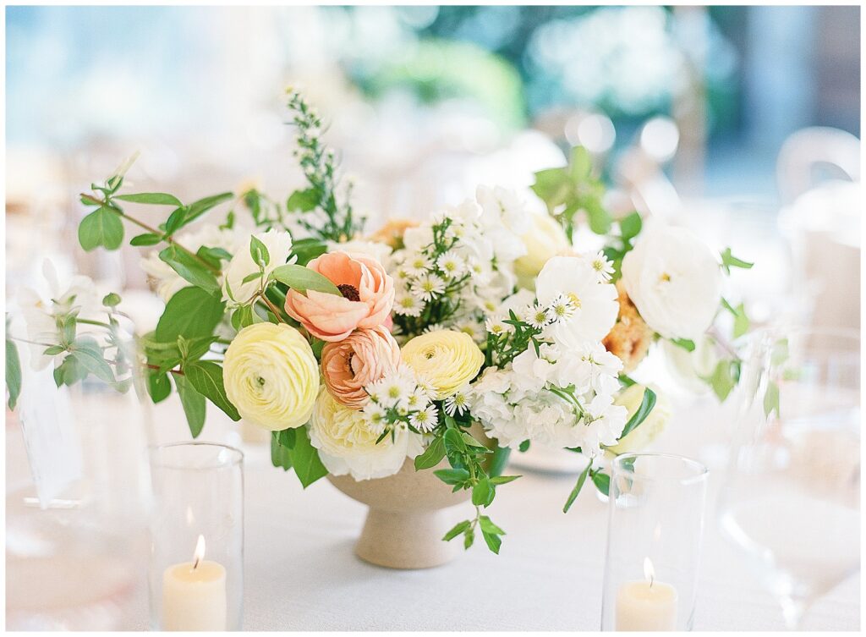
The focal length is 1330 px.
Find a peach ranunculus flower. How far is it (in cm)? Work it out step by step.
Pixel: (353, 301)
Opposite edges: (293, 318), (389, 276)
Span in pixels = √((389 - 293)² + (318 - 276)²) = 105 px
Real span ≈ 6.9 cm
Distance = focal length · real span / span in pixels = 1330 · 6.9 / 105 = 87.4 cm
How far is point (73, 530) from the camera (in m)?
0.887
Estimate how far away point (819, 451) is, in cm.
95.9
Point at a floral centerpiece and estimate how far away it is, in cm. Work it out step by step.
Pixel: (402, 321)
Opposite edges: (28, 306), (740, 332)
Span in pixels = √((740 - 28)² + (332 - 306)²) = 712 px
Real span ≈ 49.7 cm
Distance = focal length · real span / span in pixels = 1330 · 49.7 / 712 = 92.8 cm
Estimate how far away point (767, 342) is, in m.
0.950
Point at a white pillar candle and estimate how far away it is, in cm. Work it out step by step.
Pixel: (194, 595)
Opposite edges: (189, 629), (203, 537)
Span in pixels = √((203 - 189)² + (629 - 537)²) = 93 px
Real span ≈ 6.2 cm
Distance = focal length · real span / span in pixels = 1330 · 6.2 / 93 = 88.7 cm
